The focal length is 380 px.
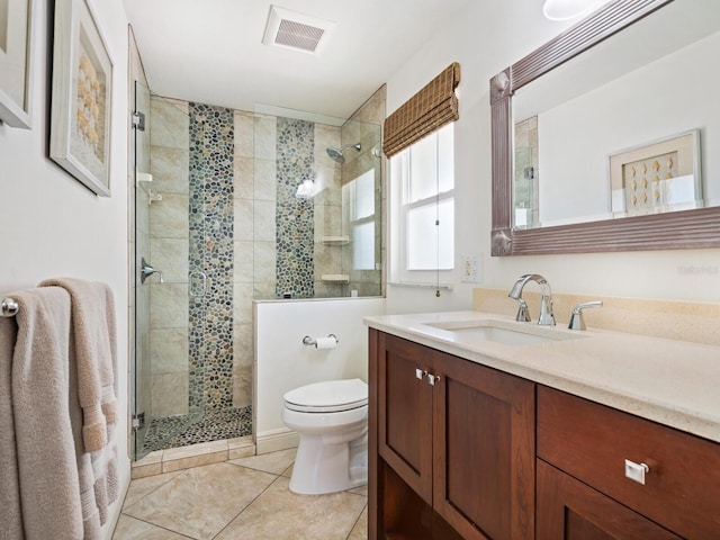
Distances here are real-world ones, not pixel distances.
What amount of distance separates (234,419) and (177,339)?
29.3 inches

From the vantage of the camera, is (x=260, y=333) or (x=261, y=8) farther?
(x=260, y=333)

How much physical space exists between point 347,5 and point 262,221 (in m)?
1.42

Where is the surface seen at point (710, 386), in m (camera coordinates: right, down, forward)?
(0.58, 0.19, 0.62)

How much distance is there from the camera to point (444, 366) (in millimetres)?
1083

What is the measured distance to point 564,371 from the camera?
0.71 metres

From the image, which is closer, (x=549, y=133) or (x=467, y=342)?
(x=467, y=342)

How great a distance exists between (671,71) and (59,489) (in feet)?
5.61

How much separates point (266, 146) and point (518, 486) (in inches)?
95.6

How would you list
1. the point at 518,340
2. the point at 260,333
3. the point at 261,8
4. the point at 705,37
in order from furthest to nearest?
the point at 260,333 → the point at 261,8 → the point at 518,340 → the point at 705,37

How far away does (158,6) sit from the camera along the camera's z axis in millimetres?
1915

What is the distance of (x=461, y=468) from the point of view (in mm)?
1015

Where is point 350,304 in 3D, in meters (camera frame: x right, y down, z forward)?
(-0.06, 0.23, 2.55)

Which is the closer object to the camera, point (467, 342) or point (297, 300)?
point (467, 342)

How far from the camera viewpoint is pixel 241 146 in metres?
3.11

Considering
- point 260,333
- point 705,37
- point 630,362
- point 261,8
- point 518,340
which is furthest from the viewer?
point 260,333

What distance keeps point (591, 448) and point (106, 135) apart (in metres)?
1.77

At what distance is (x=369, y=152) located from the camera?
2.76 meters

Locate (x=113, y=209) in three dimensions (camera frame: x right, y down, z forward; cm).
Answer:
(-107, -26, 163)

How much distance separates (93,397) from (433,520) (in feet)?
4.61

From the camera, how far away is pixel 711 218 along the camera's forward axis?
0.97 metres

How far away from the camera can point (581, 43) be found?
1.30 m

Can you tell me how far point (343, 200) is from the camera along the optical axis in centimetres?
275
